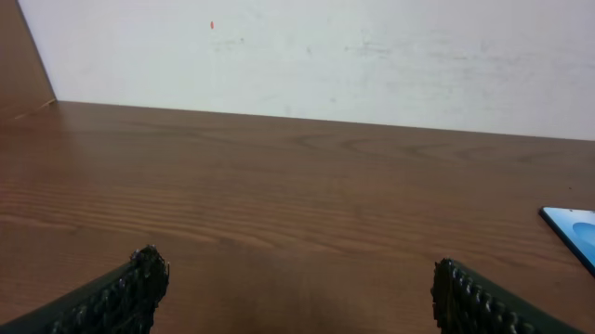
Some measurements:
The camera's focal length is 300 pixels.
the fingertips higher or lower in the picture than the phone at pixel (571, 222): lower
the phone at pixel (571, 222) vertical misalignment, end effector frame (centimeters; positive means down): 15.1
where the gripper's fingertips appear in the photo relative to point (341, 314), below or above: above
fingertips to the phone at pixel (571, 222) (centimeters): 43.4
